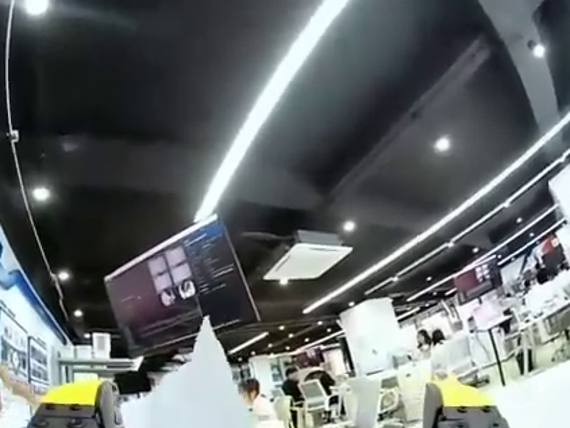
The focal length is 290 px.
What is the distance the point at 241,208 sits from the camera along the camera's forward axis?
117.99 inches

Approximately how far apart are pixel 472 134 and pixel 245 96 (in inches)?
96.19

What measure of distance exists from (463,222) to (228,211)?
140.51 inches

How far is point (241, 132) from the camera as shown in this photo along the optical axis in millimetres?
2274

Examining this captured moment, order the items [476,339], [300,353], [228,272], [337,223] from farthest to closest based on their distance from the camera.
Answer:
1. [300,353]
2. [337,223]
3. [476,339]
4. [228,272]

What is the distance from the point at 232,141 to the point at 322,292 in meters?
3.018

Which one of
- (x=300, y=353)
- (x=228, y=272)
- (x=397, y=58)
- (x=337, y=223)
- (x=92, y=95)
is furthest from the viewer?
(x=300, y=353)

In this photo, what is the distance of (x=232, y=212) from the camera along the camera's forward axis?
301.1cm

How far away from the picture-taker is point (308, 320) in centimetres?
443.3

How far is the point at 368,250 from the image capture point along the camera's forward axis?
13.110 feet

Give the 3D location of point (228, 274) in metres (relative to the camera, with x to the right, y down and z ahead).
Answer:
(-0.164, 0.177, 0.810)

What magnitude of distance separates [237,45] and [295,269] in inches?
109.05

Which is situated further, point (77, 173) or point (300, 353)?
point (300, 353)

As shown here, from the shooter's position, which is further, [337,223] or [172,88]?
[337,223]

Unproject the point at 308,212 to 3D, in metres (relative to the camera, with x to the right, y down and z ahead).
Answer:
(0.267, -0.018, 3.223)

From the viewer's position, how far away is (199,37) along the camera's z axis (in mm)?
1591

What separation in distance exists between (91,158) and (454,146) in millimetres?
3646

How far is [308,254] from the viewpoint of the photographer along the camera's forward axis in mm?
3425

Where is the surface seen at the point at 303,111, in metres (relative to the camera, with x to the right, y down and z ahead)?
(0.157, -0.862, 2.270)

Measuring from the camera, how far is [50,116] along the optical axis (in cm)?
162.2

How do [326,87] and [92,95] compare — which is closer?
[92,95]

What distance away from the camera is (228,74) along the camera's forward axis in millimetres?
1873

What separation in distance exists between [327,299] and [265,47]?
379.2 cm
